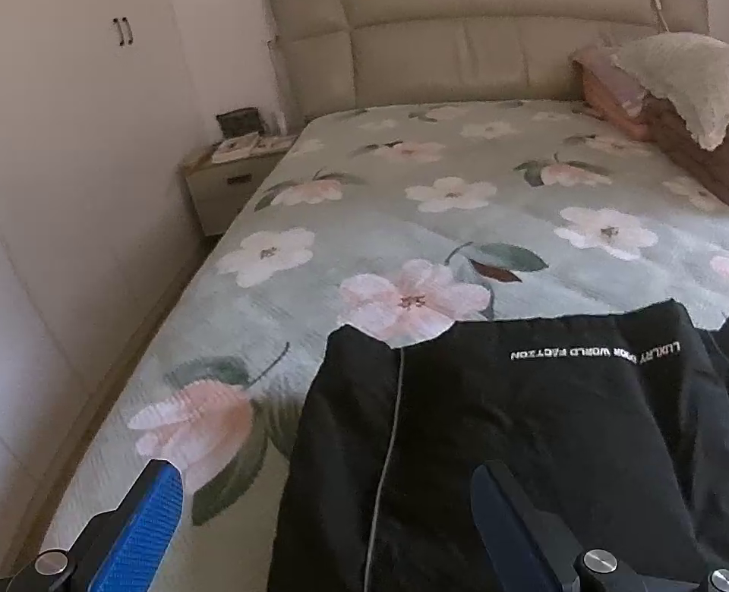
### Of the two, the spot at 82,284 and the spot at 121,209, which is closest to the camera?
The spot at 82,284.

### Find the distance between the spot at 282,389 and the camera.
Maybe 51cm.

### Are the camera and the spot at 95,17 less than 300cm apart? Return a boolean.
True

### what is distance of the spot at 37,222 to the camera
115cm, roughly.

### Give me the range from the camera to the spot at 573,359.
Somewhere near 34cm.

### So how far away from us is the spot at 190,145 in this picture?
Approximately 204cm.

### Any idea how far the spot at 573,359 is from the spot at 121,209?
Roughly 166cm in a straight line.

